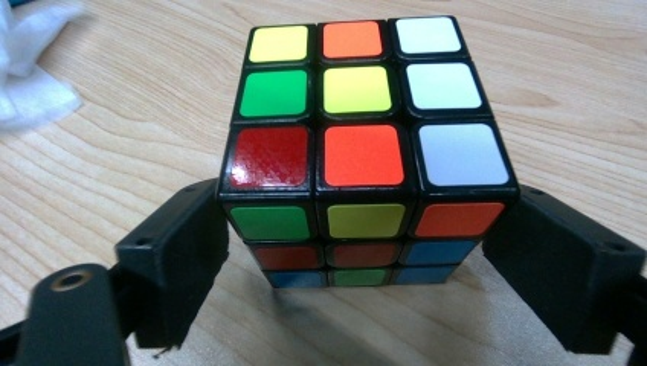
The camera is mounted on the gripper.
Prompt: Guess how far the colour cube at pixel column 365, row 144 is from the lens. I need it in m. Digits only.
Response: 0.063

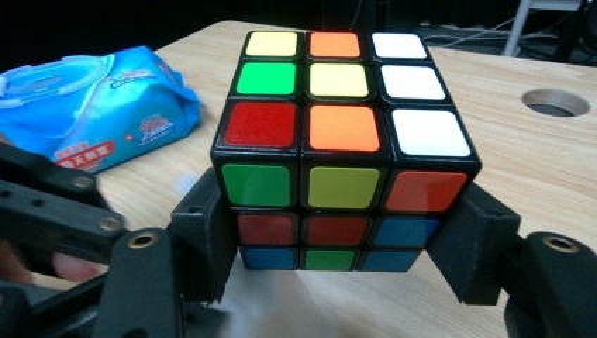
Prompt: Guess how far the cube at pixel column 338, row 149 is from the lens. I need it in m. Digits only.
Response: 0.061

